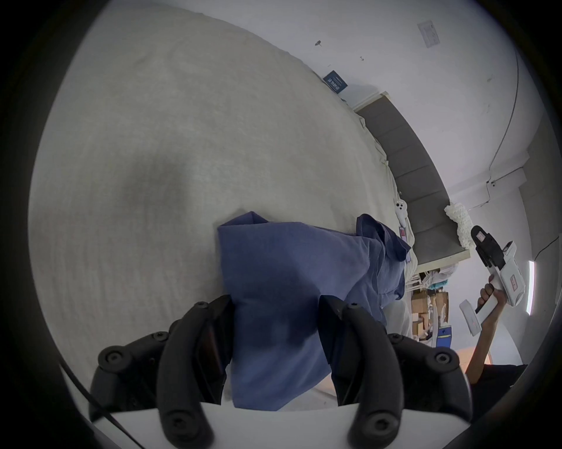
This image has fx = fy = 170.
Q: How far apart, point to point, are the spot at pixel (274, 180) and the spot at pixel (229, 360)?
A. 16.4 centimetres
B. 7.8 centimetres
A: A
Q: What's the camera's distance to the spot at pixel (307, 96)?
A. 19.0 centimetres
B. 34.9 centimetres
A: B
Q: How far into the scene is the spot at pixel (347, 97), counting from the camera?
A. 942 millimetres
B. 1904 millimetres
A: A
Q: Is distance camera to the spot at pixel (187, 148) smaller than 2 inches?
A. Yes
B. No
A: B
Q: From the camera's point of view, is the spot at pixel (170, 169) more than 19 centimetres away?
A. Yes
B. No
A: B
